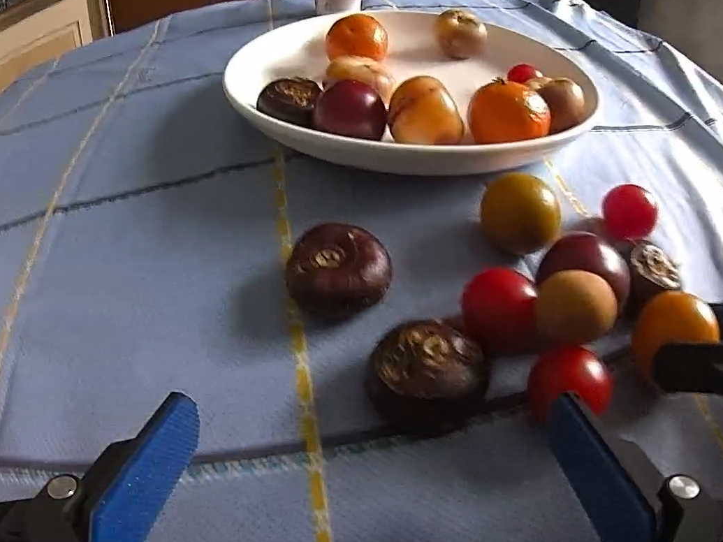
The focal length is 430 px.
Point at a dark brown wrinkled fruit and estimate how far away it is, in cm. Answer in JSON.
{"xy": [337, 269], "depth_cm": 16.3}
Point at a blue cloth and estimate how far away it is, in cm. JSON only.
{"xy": [108, 216], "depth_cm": 21.4}
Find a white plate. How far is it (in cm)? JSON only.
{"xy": [291, 49], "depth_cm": 31.1}
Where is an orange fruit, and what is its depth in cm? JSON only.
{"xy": [504, 112], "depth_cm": 20.4}
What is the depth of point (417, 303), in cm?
17.6
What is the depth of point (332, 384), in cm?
15.3
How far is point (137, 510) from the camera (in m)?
0.072
